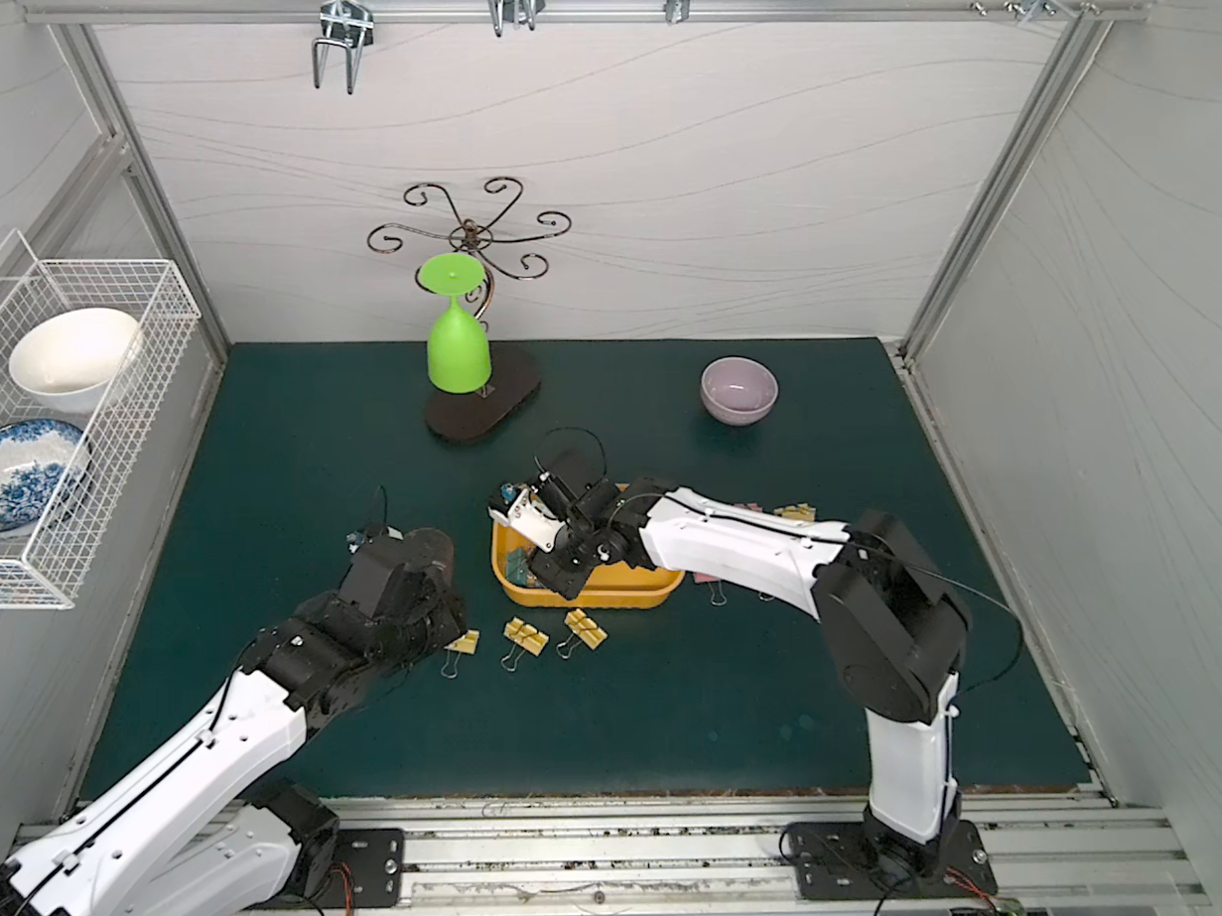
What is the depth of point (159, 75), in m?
0.90
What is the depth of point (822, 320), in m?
1.24
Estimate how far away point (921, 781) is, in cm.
59.1
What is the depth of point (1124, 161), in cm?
84.3
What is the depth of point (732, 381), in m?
1.14
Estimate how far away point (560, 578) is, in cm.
82.5
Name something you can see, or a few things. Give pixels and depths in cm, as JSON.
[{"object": "blue patterned ceramic plate", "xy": [20, 466], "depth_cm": 66.6}, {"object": "green plastic goblet", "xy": [460, 351], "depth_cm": 91.4}, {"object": "dark metal cup stand", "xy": [430, 227], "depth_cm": 93.9}, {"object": "lilac ceramic bowl", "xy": [738, 391], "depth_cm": 114.6}]
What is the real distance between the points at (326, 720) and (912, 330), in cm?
112.4
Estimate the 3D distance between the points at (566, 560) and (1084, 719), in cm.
69.0
